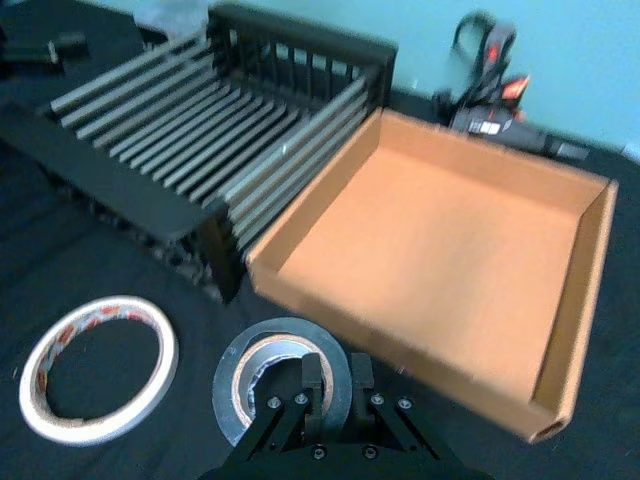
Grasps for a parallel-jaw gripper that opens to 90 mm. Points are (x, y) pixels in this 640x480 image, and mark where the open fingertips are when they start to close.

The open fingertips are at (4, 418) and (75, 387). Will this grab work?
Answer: Yes

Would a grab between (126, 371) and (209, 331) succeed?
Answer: No

